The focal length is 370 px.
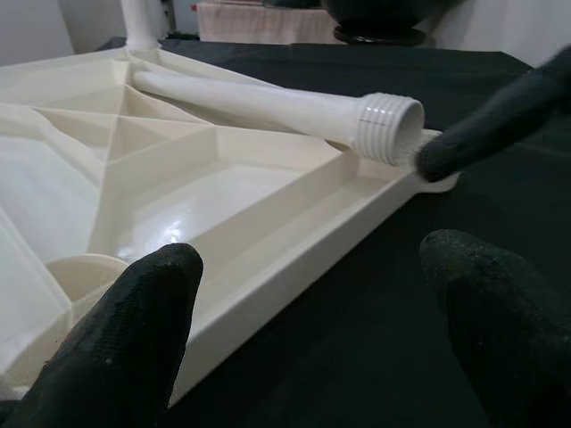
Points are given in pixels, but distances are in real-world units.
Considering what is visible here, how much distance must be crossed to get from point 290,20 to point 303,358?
1225 mm

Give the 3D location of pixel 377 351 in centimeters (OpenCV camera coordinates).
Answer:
(4.3, 6.7, 17.4)

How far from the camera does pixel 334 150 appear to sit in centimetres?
26.7

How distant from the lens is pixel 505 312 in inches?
2.64

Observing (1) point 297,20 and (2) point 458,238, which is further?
(1) point 297,20

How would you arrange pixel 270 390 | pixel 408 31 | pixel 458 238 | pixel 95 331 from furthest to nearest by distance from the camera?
1. pixel 408 31
2. pixel 270 390
3. pixel 458 238
4. pixel 95 331

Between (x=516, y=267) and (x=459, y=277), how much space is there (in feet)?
0.040

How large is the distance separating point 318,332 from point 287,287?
0.027m

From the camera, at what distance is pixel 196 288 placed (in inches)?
3.83

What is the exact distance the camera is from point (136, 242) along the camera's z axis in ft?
0.693

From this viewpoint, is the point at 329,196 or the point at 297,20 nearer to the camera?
the point at 329,196

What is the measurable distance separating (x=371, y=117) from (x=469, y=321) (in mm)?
178

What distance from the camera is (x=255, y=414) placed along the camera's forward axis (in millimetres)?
151

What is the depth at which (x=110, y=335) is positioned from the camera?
6.2 cm

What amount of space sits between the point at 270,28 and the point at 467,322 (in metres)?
1.293

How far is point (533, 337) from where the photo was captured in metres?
0.061

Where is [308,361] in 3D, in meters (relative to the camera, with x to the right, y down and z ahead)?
(0.009, 0.070, 0.170)

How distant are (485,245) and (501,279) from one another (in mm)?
13

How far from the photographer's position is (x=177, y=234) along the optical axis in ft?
0.720

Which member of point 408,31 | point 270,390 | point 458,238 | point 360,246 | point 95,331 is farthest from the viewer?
point 408,31

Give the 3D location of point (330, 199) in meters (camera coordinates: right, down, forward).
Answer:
(0.030, -0.009, 0.258)

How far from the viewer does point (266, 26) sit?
47.29 inches

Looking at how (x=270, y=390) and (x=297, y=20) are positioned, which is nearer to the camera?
(x=270, y=390)
